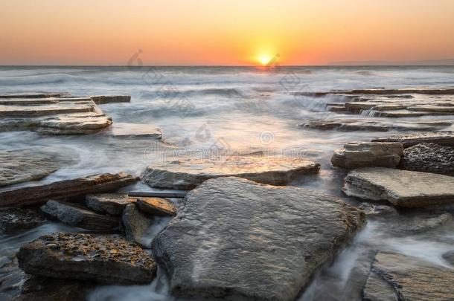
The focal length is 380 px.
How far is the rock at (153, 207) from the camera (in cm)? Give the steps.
Endpoints: (137, 205), (176, 207)
True size ≈ 24.5 cm
Size in the image = sqrt((176 - 137)^2 + (207 - 205)^2) = 39 px
Distance from the camera = focal length * true size / size in the image = 380 * 24.5 / 39 = 238.7 cm
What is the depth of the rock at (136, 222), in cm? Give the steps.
Endpoints: (135, 204), (136, 243)
True size ≈ 22.4 cm
Size in the image = sqrt((136 - 135)^2 + (243 - 204)^2) = 39 px
Distance from the camera = focal length * true size / size in the image = 380 * 22.4 / 39 = 218.3 cm
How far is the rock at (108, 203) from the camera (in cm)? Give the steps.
Endpoints: (84, 201), (131, 201)
True size ≈ 29.1 cm
Size in the image = 131 - 84 = 47 px
Distance from the camera = focal length * true size / size in the image = 380 * 29.1 / 47 = 235.3 cm
